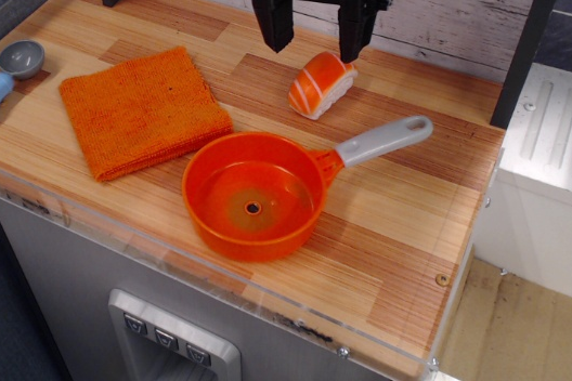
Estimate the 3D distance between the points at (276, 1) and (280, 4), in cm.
1.2
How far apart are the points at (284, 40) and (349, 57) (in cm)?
5.6
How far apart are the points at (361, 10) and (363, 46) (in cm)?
4.4
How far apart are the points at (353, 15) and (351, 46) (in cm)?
2.2
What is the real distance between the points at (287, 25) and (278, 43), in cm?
1.5
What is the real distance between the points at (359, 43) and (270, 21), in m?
0.062
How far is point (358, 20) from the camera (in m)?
0.399
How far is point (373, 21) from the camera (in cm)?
42.2
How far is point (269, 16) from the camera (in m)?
0.435
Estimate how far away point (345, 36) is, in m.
0.412
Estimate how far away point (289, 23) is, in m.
0.459
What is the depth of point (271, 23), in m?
0.438
